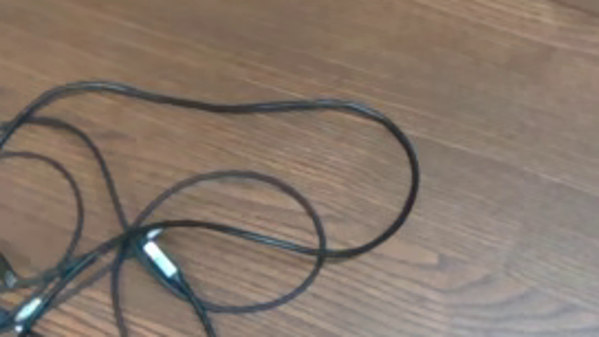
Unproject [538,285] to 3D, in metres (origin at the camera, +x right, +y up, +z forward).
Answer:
(0.172, -0.084, 0.508)

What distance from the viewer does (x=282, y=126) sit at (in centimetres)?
56.7

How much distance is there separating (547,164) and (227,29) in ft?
0.926

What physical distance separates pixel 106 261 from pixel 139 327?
56 millimetres

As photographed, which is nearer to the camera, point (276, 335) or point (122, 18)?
point (276, 335)

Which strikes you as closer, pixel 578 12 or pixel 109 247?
pixel 109 247

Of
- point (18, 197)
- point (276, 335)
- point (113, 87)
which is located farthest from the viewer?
point (113, 87)

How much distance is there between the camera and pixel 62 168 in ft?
1.821

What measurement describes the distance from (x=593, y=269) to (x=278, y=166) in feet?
0.803

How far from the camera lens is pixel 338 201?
53.9 cm

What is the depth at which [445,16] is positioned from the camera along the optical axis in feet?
2.009

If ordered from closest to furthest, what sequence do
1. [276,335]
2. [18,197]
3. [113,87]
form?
[276,335] < [18,197] < [113,87]

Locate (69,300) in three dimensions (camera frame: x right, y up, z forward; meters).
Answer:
(-0.164, -0.094, 0.509)

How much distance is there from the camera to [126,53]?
60.0 cm

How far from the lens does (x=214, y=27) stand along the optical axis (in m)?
0.610

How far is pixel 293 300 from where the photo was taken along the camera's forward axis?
0.506 m

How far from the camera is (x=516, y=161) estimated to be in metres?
0.552

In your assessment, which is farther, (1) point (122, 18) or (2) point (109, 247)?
(1) point (122, 18)

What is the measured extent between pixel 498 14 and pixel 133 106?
316mm

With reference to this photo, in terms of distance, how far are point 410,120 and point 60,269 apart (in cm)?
28.8

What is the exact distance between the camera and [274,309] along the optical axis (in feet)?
1.654

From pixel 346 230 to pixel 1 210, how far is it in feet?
0.854

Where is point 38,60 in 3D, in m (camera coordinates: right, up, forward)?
(-0.216, 0.089, 0.598)
